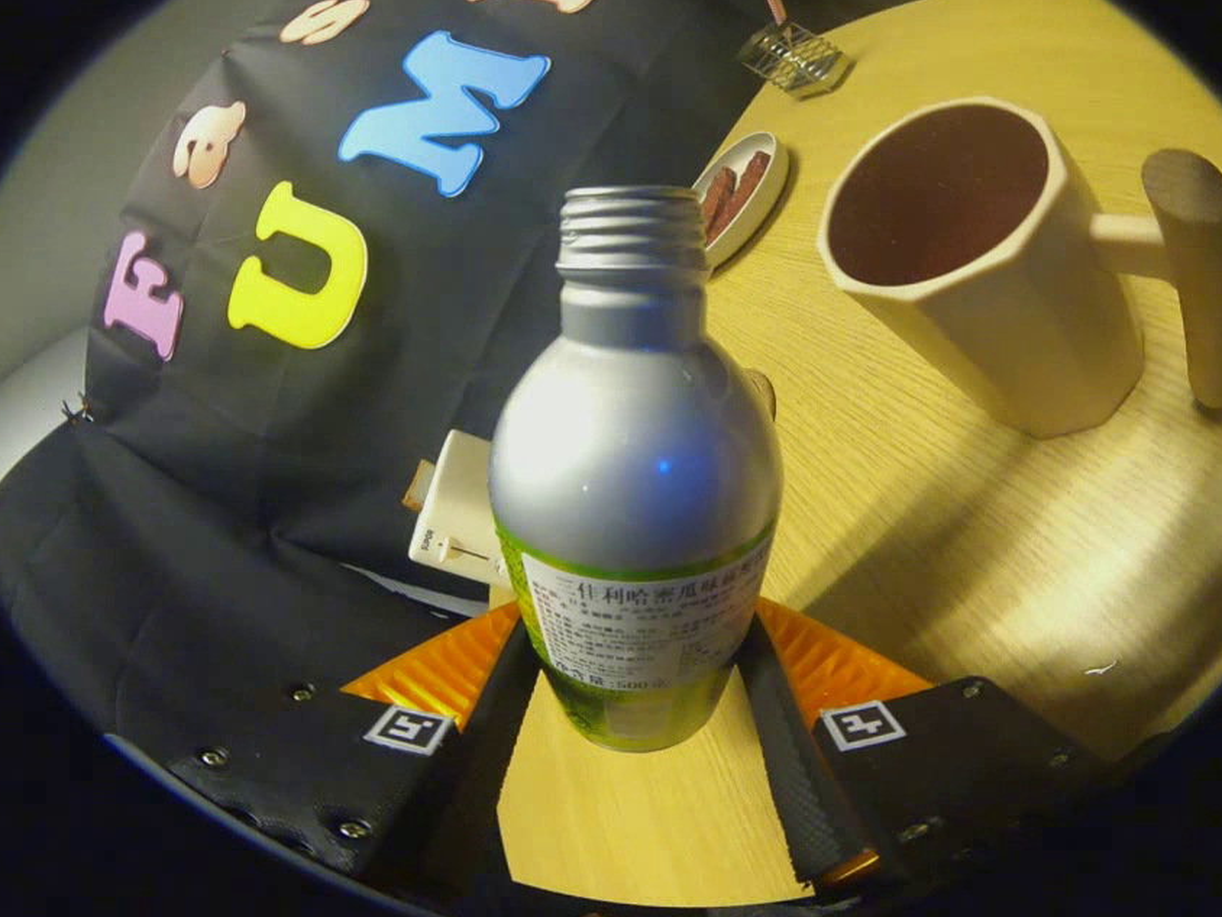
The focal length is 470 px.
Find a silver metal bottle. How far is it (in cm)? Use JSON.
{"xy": [634, 446], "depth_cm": 7.7}
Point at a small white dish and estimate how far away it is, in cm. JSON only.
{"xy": [757, 142], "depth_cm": 45.4}
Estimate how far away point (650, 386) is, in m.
0.080
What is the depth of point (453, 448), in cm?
52.5
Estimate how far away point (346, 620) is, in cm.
70.4
